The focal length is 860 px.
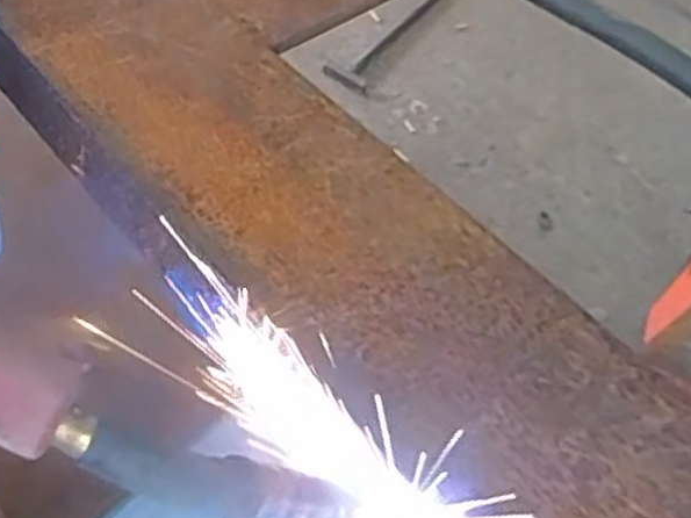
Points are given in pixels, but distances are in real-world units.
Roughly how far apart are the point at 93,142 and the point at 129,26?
0.071 metres

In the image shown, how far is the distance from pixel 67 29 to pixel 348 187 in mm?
150

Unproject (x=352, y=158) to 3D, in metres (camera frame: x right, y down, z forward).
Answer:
(0.001, -0.042, 0.366)

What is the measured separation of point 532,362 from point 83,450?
0.556 ft

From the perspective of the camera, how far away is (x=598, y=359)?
1.095 ft

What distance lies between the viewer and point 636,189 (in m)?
1.643

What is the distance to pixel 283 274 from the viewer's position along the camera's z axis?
324mm

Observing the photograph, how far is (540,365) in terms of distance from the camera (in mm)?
327

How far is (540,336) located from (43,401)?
0.189 m

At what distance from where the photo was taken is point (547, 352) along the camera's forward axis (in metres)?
0.331

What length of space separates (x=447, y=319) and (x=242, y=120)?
0.117 meters

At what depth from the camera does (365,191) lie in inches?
14.06

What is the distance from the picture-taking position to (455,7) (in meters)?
1.830

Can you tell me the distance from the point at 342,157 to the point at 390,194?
0.084 feet

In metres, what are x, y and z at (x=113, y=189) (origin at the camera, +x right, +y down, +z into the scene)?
(-0.099, -0.029, 0.356)

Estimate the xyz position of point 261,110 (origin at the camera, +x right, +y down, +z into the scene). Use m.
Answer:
(-0.037, -0.064, 0.372)

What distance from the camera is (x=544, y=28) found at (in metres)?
1.922

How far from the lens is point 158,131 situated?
35.3 centimetres
